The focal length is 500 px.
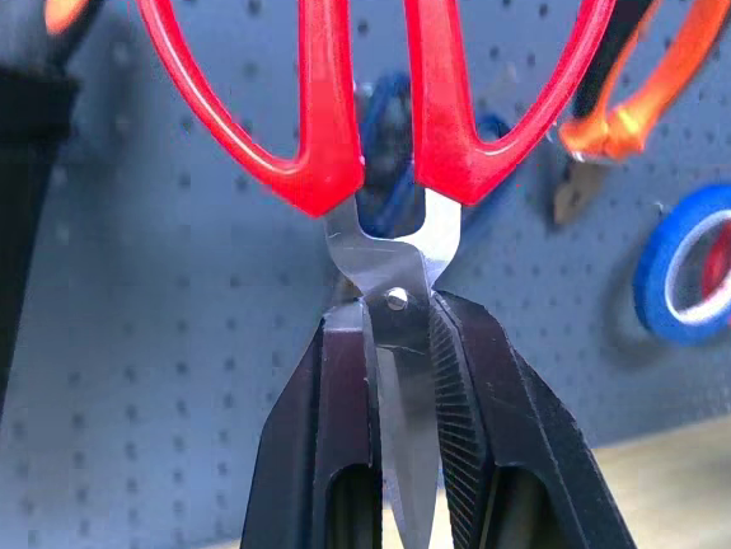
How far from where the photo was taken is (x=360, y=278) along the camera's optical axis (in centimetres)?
10.6

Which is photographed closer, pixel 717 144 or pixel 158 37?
pixel 158 37

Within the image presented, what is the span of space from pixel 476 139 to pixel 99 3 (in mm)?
132

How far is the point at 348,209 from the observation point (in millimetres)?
99

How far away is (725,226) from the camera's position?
342mm

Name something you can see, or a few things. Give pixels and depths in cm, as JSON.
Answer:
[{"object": "scissors", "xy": [328, 113], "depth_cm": 8.8}]

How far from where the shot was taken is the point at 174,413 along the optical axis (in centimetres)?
26.2

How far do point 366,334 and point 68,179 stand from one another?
0.549 ft

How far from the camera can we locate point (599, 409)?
0.43 meters

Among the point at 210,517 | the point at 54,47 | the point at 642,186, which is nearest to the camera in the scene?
the point at 54,47

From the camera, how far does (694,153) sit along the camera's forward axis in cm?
34.8

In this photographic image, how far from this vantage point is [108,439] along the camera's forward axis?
25.3cm

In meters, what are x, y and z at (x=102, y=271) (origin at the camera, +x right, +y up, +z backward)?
(-0.115, 0.001, -0.215)

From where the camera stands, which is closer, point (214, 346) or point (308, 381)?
point (308, 381)

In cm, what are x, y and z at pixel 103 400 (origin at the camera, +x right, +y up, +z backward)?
(-12.9, -6.2, -24.3)

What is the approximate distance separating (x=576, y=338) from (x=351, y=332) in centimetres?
33.4

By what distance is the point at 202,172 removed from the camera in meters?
0.22

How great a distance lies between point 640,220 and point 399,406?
0.31 meters
